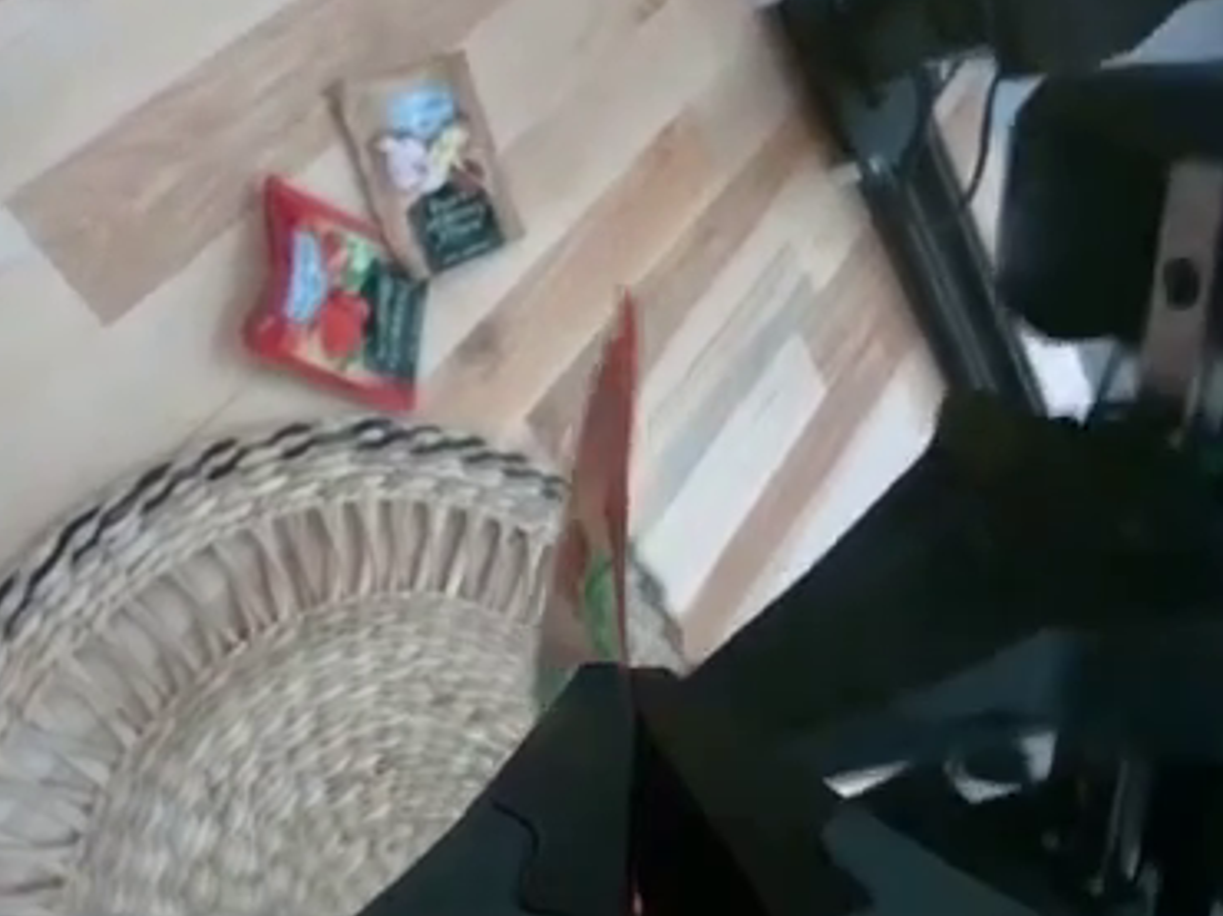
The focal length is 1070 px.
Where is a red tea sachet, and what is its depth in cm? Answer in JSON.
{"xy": [338, 315], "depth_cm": 37.9}
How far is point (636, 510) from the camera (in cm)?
48.9
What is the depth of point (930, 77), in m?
0.599
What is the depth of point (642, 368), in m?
0.501
